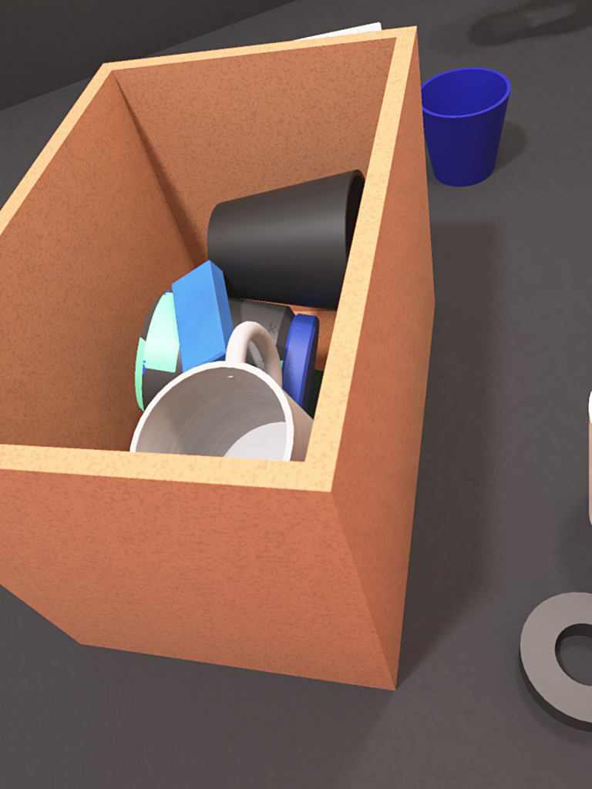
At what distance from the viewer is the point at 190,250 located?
0.544 meters

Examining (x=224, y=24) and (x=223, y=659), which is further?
(x=224, y=24)

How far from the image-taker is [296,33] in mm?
907

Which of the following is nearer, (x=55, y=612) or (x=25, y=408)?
(x=25, y=408)

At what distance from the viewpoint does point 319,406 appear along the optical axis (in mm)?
231

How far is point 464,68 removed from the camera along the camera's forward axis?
24.31 inches

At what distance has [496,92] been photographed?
0.610 meters

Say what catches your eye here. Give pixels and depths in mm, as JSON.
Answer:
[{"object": "block", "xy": [202, 316], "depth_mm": 376}]

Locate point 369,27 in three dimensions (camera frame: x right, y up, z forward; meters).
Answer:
(0.090, 0.451, 0.838)

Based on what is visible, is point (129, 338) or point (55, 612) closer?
point (55, 612)

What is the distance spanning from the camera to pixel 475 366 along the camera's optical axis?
505 mm

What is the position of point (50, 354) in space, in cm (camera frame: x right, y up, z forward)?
(-13.7, 2.3, 38.0)

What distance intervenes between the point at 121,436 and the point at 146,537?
19.7 centimetres

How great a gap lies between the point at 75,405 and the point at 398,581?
21.2 cm

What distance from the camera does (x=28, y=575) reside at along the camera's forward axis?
0.339 metres

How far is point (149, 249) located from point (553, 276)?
31.6 centimetres

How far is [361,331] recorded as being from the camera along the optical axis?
25.1cm

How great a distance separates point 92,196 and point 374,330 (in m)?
0.227
